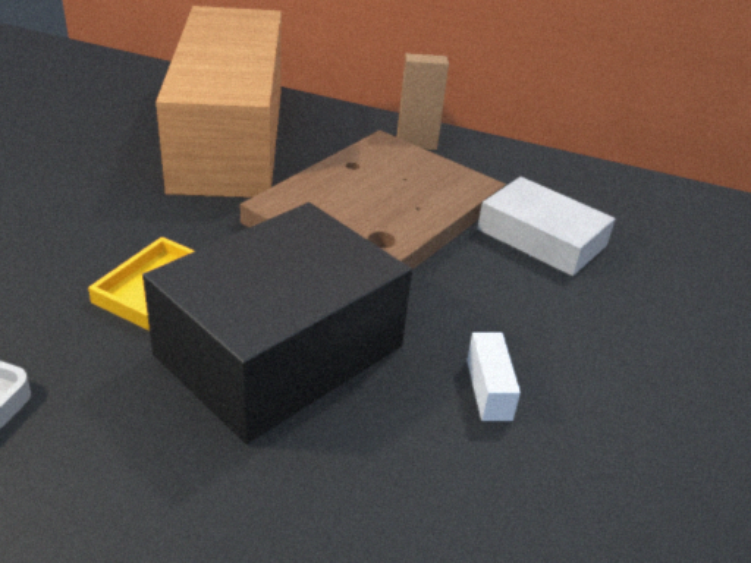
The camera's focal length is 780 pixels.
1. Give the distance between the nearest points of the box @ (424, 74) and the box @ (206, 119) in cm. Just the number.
13
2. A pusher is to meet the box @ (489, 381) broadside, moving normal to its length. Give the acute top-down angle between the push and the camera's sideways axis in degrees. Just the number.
8
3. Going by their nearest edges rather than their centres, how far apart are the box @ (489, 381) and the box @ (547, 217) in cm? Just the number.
14
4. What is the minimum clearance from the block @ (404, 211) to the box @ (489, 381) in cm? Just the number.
10
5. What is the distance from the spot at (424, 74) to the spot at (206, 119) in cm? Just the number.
24
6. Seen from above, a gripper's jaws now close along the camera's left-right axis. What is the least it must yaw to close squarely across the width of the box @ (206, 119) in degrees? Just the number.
6
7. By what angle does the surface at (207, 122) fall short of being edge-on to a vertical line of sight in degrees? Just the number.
0
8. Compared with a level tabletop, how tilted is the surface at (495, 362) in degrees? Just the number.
0
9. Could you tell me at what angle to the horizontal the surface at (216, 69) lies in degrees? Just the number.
0
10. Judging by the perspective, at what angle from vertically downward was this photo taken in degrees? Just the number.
52
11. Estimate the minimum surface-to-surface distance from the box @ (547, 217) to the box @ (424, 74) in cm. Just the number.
12
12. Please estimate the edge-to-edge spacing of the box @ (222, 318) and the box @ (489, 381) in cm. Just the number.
5
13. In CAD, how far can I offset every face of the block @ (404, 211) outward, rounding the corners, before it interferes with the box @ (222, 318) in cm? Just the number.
2
